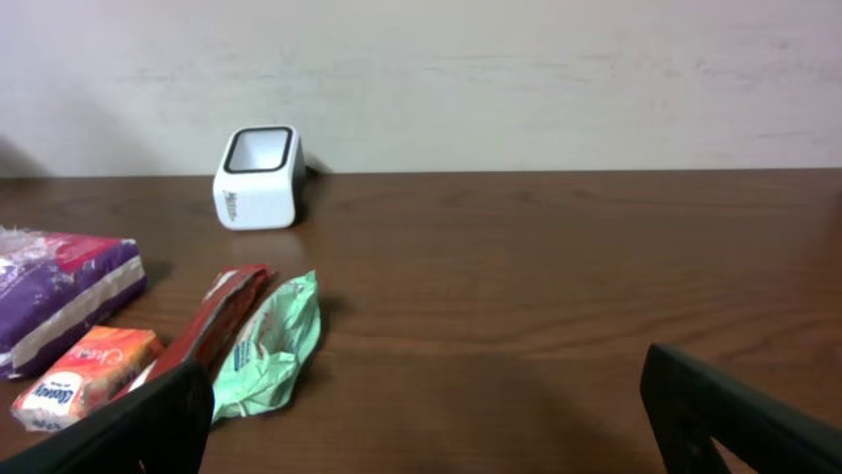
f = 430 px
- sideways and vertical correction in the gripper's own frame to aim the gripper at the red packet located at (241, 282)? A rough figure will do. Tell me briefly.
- Shift 6 inches left and 5 inches down.
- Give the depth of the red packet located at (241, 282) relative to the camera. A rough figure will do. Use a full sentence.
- The camera is 14 inches from the red packet located at (241, 282).
